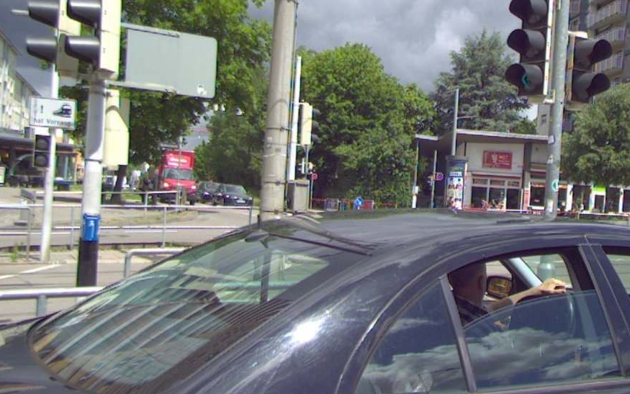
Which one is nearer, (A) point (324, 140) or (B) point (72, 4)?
(B) point (72, 4)

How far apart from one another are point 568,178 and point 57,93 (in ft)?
161

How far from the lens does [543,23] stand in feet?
18.4

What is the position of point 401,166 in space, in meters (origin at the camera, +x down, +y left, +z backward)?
(-2.38, -7.12, -57.02)

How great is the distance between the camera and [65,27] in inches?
219

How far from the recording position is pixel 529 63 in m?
5.59

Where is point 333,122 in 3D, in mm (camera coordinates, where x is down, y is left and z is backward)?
(-5977, -1689, -59778)

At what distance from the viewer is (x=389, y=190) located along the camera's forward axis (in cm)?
5714

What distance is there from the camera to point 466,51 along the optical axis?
257ft

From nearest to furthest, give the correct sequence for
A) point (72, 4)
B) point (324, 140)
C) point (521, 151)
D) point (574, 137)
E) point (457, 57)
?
point (72, 4), point (574, 137), point (521, 151), point (324, 140), point (457, 57)

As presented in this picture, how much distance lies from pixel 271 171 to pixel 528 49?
5.25 meters

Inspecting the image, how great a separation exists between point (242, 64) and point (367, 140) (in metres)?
29.7

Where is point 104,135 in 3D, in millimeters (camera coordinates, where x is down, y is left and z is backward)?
(-474, 1675, -5894)

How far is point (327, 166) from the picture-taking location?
6253 cm

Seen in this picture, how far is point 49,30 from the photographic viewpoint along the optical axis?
216 inches

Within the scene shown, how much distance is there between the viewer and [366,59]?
211 ft

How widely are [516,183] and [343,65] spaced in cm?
1771

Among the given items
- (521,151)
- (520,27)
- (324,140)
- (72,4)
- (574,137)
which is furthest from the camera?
(324,140)

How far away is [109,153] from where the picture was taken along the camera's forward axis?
234 inches

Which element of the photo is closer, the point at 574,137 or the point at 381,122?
the point at 574,137

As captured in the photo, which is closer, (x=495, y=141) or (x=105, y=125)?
(x=105, y=125)

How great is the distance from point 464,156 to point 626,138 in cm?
1450

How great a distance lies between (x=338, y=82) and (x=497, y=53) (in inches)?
934
